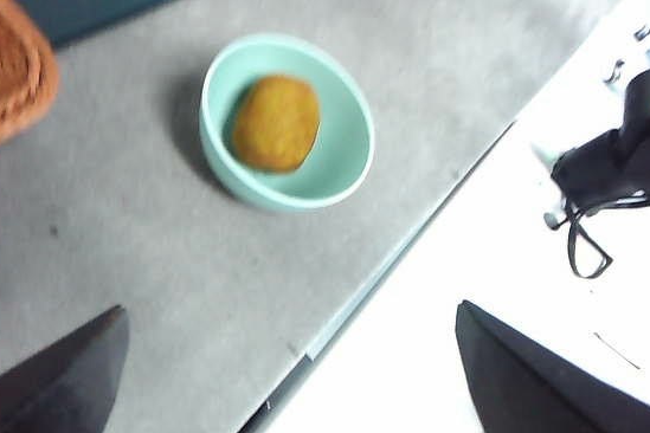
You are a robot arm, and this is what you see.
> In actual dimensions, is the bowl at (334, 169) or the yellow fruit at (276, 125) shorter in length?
the yellow fruit
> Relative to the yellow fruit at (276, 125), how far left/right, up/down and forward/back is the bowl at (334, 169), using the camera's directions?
1.6 in right, then 1.1 in down, then 0.9 in forward
